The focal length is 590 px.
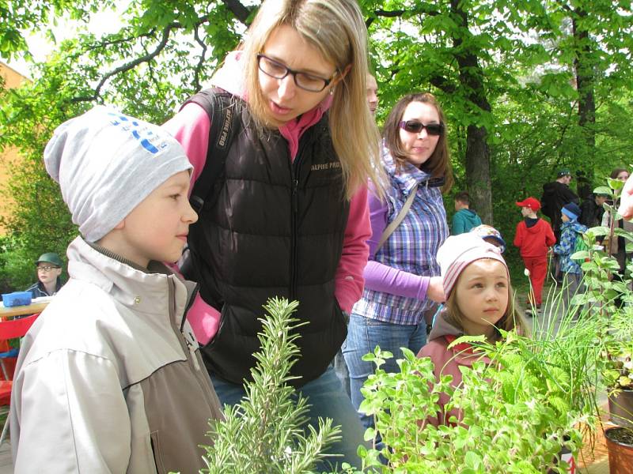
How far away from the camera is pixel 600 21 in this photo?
9914 mm

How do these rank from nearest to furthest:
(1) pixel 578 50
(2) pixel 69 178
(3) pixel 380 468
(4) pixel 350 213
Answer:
(3) pixel 380 468, (2) pixel 69 178, (4) pixel 350 213, (1) pixel 578 50

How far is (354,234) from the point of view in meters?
2.28

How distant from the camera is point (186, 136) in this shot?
5.67 ft

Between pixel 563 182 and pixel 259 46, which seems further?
pixel 563 182

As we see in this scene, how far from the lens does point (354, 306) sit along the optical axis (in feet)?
9.22

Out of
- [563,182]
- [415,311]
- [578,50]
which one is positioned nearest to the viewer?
[415,311]

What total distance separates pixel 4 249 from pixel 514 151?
515 inches

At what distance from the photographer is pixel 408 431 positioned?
3.35 feet

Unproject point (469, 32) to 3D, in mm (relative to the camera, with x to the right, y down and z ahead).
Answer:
(2393, -3196, 9164)

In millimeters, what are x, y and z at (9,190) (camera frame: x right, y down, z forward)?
(-7613, -1146, 14523)

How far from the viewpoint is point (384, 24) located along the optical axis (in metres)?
12.1

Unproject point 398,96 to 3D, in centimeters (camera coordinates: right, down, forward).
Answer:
(132, -227, 947)

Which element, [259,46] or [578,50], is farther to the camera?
[578,50]

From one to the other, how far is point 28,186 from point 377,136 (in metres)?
14.2

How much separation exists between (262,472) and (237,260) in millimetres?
1179

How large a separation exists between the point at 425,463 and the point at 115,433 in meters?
0.61

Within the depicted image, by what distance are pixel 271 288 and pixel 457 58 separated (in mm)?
8908

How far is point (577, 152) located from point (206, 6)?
881 cm

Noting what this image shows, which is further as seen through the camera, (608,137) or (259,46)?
(608,137)

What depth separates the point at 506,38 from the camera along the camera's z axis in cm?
904

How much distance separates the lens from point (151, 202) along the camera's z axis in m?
1.41

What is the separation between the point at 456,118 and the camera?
9.15 m
